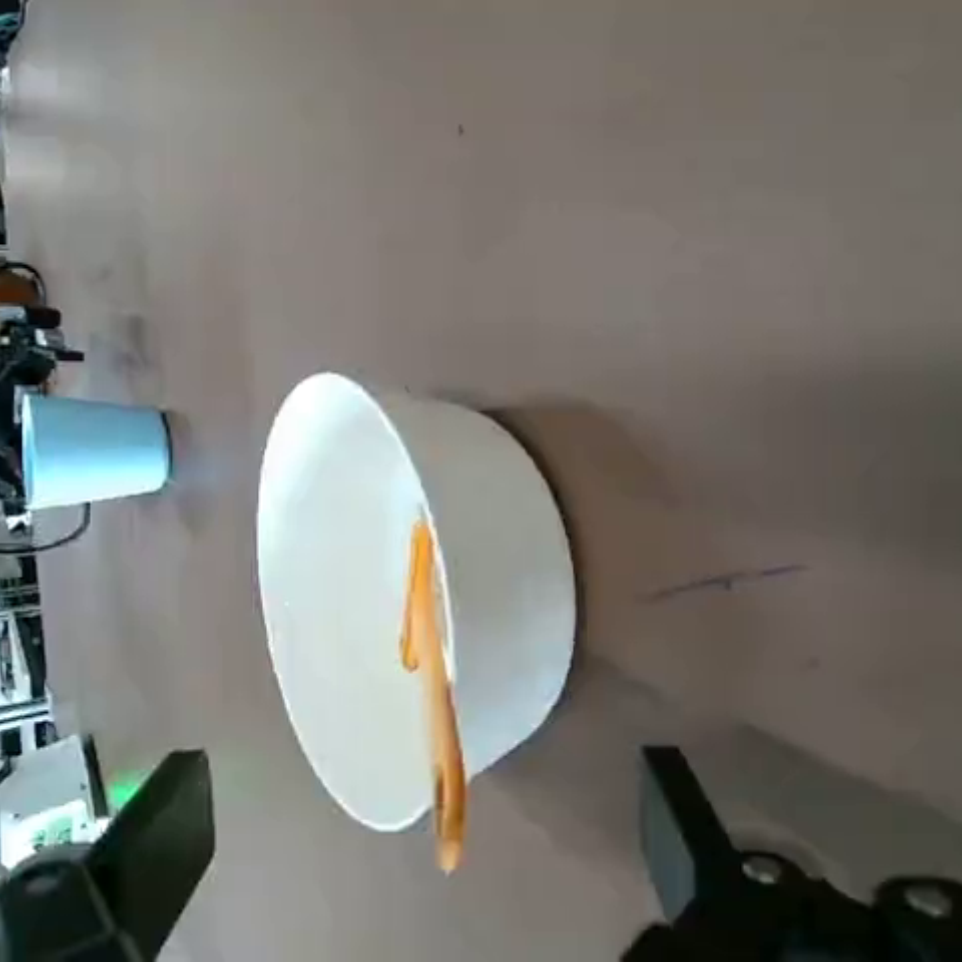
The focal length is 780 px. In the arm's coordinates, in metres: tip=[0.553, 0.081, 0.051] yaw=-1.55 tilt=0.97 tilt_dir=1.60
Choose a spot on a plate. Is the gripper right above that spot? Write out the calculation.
Plate: pixel (524, 580)
Where the gripper would land: (620, 696)
Gap right in the image: about -0.006 m
Gap up in the image: about 0.030 m
Image right, in the arm's axes = (cos(yaw), sin(yaw)) = (cos(-1.55), sin(-1.55)) = (0.021, -1.000)
Image up, in the arm's axes = (-sin(yaw), cos(yaw)) = (1.000, 0.021)
Move = gap right * image right + gap up * image up = -0.006 * (0.021, -1.000) + 0.030 * (1.000, 0.021) = (0.030, 0.007) m
Target = tip + move = (0.553, 0.081) + (0.030, 0.007) = (0.583, 0.088) m
Length of the move = sqrt(0.030^2 + 0.007^2) = 0.031 m
Lined up (within 0.02 m)? 0.031 >= 0.02, so no
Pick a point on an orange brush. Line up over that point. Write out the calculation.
Orange brush: pixel (437, 702)
Where the gripper would land: (620, 696)
Gap right in the image: about 0.003 m
Gap up in the image: about 0.013 m
Image right, in the arm's axes = (cos(yaw), sin(yaw)) = (cos(-1.55), sin(-1.55)) = (0.021, -1.000)
Image up, in the arm's axes = (-sin(yaw), cos(yaw)) = (1.000, 0.021)
Move = gap right * image right + gap up * image up = 0.003 * (0.021, -1.000) + 0.013 * (1.000, 0.021) = (0.013, -0.003) m
Target = tip + move = (0.553, 0.081) + (0.013, -0.003) = (0.566, 0.078) m
Length of the move = sqrt(0.013^2 + (-0.003)^2) = 0.013 m
Already lined up (within 0.02 m)? 0.013 < 0.02, so yes
